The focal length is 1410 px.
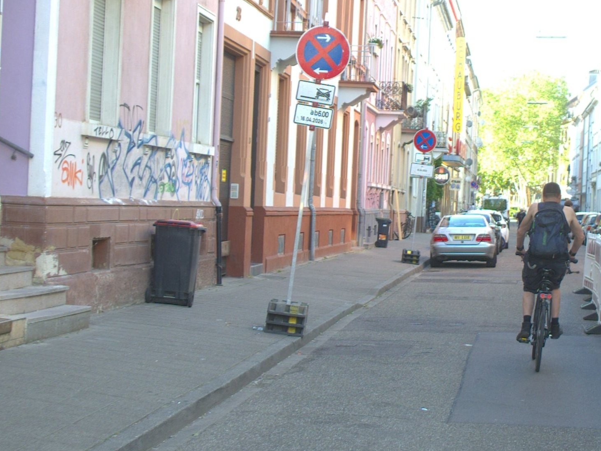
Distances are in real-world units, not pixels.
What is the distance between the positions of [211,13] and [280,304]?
441 cm

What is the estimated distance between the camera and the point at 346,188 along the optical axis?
3663cm

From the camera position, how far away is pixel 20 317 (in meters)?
11.8

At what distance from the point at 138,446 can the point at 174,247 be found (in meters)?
9.10

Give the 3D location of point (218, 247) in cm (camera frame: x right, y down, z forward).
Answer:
(-122, 33, 2104)

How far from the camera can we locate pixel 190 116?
1922 centimetres

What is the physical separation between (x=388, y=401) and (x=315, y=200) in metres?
20.4

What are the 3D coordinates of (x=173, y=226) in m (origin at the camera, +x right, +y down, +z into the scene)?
(-1.56, 0.01, 17.35)

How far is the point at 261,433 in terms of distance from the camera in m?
9.24

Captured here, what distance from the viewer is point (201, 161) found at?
65.8ft

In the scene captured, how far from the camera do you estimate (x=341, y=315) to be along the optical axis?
1793cm

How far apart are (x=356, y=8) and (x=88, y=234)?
73.8ft

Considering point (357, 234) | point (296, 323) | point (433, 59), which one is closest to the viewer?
point (296, 323)

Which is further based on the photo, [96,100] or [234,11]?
[234,11]

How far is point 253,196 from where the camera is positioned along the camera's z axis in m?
24.1

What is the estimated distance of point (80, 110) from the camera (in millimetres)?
14489

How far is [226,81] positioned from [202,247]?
4.62m

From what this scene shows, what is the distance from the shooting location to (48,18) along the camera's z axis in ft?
45.0

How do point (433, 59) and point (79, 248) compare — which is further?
point (433, 59)

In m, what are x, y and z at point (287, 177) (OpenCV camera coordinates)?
(-0.25, -0.96, 28.46)

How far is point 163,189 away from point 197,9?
9.47 ft

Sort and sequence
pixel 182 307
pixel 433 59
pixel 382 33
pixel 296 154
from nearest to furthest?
1. pixel 182 307
2. pixel 296 154
3. pixel 382 33
4. pixel 433 59

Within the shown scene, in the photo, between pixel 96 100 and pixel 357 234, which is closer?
pixel 96 100
